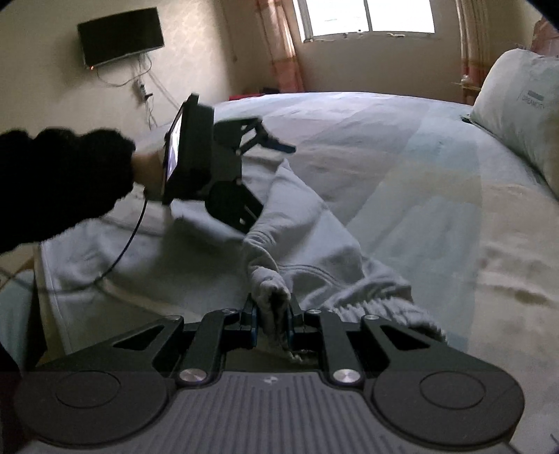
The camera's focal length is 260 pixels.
Tell me the distance from the viewpoint to the spot at column 118, row 360. 6.1 centimetres
In this picture, how far from the camera is the spot at column 194, row 32? 211.9 centimetres
In three-dimensional space, how far apart are the spot at column 279, row 380 and the spot at column 292, row 87? 322.6 centimetres
Estimate how far from the lens the spot at column 440, row 210 is. 30.7 centimetres
